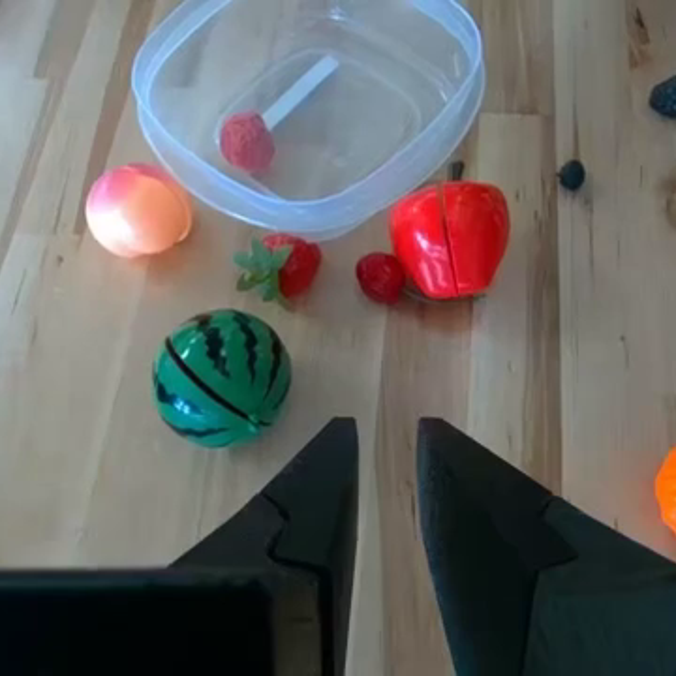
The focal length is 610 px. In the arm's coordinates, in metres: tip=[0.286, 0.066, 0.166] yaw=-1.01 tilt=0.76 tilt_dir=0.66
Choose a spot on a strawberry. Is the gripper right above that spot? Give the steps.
Strawberry: at (282, 261)
Spot straight below the gripper: (405, 544)
Offset right in the image ≈ -0.055 m
Offset up in the image ≈ 0.132 m
Image right, in the arm's axes = (cos(yaw), sin(yaw)) = (cos(-1.01), sin(-1.01)) = (0.532, -0.847)
Image up, in the arm's axes = (-sin(yaw), cos(yaw)) = (0.847, 0.532)
Move = offset right * image right + offset up * image up = -0.055 * (0.532, -0.847) + 0.132 * (0.847, 0.532) = (0.083, 0.117) m
Goal = tip + move = (0.286, 0.066) + (0.083, 0.117) = (0.369, 0.183) m
Distance to move = sqrt(0.083^2 + 0.117^2) = 0.143 m
Lined up (within 0.02 m)? 0.143 >= 0.02, so no
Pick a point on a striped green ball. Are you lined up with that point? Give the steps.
Striped green ball: at (222, 365)
Spot straight below the gripper: (405, 544)
Offset right in the image ≈ -0.072 m
Offset up in the image ≈ 0.066 m
Image right, in the arm's axes = (cos(yaw), sin(yaw)) = (cos(-1.01), sin(-1.01)) = (0.532, -0.847)
Image up, in the arm's axes = (-sin(yaw), cos(yaw)) = (0.847, 0.532)
Move = offset right * image right + offset up * image up = -0.072 * (0.532, -0.847) + 0.066 * (0.847, 0.532) = (0.018, 0.096) m
Goal = tip + move = (0.286, 0.066) + (0.018, 0.096) = (0.304, 0.162) m
Distance to move = sqrt(0.018^2 + 0.096^2) = 0.098 m
Lined up (within 0.02 m)? 0.098 >= 0.02, so no
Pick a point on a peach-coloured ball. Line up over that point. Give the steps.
Peach-coloured ball: at (139, 205)
Spot straight below the gripper: (405, 544)
Offset right in the image ≈ -0.128 m
Offset up in the image ≈ 0.162 m
Image right, in the arm's axes = (cos(yaw), sin(yaw)) = (cos(-1.01), sin(-1.01)) = (0.532, -0.847)
Image up, in the arm's axes = (-sin(yaw), cos(yaw)) = (0.847, 0.532)
Move = offset right * image right + offset up * image up = -0.128 * (0.532, -0.847) + 0.162 * (0.847, 0.532) = (0.069, 0.195) m
Goal = tip + move = (0.286, 0.066) + (0.069, 0.195) = (0.355, 0.261) m
Distance to move = sqrt(0.069^2 + 0.195^2) = 0.207 m
Lined up to begin with (within 0.02 m)? 0.207 >= 0.02, so no
